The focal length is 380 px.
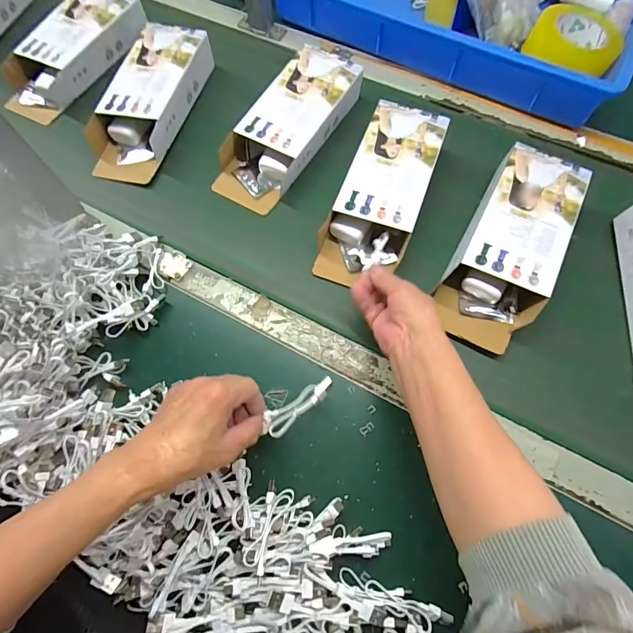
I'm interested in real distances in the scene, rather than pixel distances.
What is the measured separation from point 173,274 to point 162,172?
18.0 cm

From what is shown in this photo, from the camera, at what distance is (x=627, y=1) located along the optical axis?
60.3cm

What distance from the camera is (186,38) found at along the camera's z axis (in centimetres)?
55.7

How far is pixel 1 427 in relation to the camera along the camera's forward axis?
0.319 metres

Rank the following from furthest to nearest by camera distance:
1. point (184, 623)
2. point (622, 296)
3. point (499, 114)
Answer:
1. point (499, 114)
2. point (622, 296)
3. point (184, 623)

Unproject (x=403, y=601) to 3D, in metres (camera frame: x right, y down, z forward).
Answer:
(0.077, 0.250, 0.334)

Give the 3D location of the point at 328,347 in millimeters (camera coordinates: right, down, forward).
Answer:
(13, 36, 437)

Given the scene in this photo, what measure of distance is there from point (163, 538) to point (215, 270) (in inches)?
11.51

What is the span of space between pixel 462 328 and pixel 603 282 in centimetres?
19.0

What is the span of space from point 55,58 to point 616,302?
829 mm

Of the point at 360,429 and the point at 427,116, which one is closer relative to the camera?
the point at 360,429

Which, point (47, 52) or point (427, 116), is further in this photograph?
point (47, 52)

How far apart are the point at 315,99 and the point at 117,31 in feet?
1.174

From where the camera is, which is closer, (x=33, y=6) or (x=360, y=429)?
(x=360, y=429)

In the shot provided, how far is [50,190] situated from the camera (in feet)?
1.514

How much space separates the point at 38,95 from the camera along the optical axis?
59.7 cm

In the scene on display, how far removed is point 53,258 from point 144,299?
10.1 cm

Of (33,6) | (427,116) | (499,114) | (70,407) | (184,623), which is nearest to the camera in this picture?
(184,623)

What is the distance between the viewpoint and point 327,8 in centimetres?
59.2

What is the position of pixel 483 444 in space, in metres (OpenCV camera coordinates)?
(0.121, 0.093, 0.277)

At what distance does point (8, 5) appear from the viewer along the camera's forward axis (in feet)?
2.119

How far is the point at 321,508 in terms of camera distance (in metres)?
0.365

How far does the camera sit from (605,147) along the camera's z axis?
1.725 ft
